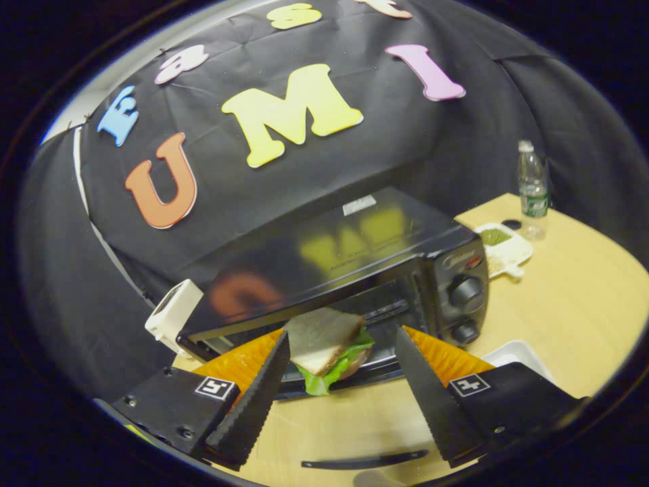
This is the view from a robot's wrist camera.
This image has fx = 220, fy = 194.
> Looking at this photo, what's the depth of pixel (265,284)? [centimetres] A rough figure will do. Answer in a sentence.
From the lens, pixel (265,284) is about 22 cm away.
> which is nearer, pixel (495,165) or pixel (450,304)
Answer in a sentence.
Of the two, pixel (495,165) and pixel (450,304), the one nearest the camera is pixel (450,304).
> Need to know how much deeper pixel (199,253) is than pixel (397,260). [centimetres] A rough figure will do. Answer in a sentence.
From the viewpoint, pixel (199,253) is farther than pixel (397,260) by approximately 53 cm.
